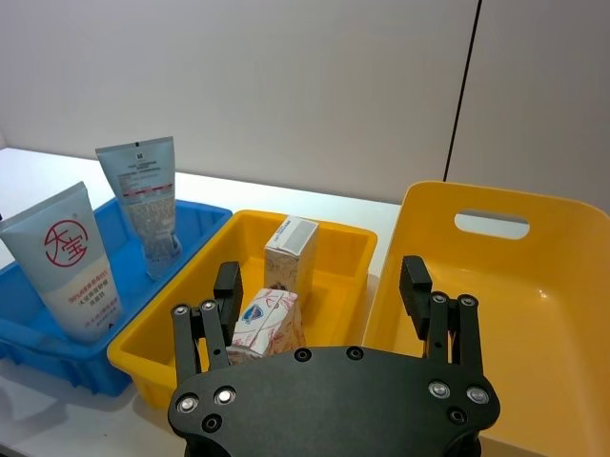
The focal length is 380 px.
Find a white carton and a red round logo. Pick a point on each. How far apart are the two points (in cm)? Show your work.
White carton: at (291, 247), depth: about 32.9 cm
Red round logo: at (67, 238), depth: about 29.1 cm
Difference across the image: about 17.4 cm
Depth difference = 32.9 - 29.1 = 3.8 cm
Straight-line distance = sqrt(difference across the image^2 + depth difference^2) = sqrt(17.4^2 + 3.8^2) = 17.8 cm
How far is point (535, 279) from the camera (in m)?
0.44
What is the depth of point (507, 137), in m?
0.48
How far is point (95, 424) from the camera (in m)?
0.32
